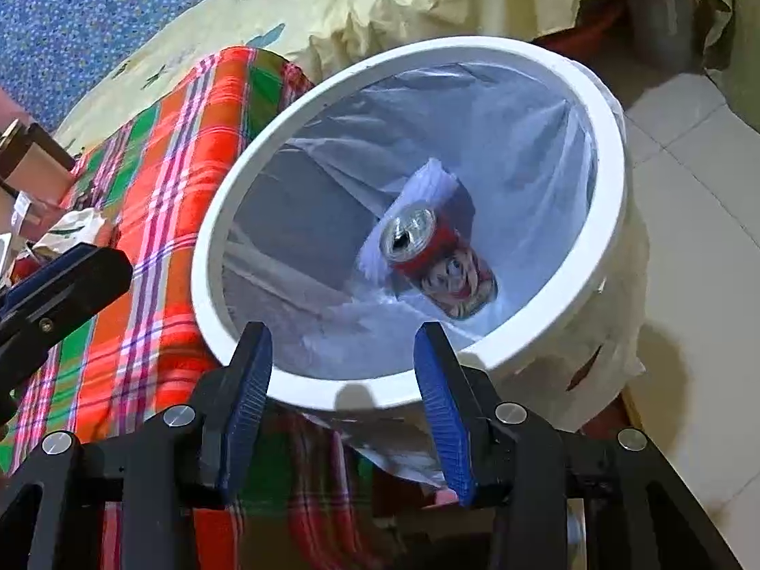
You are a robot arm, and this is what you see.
**Ignore everything else; how wide is the can? In inches, please.**
1.9 inches.

**Give an estimate of the overall length of the can. In inches, please.**
3.7 inches.

**Tell me how far into the scene the can sits, measured from the camera. In inches, please.**
10.9 inches.

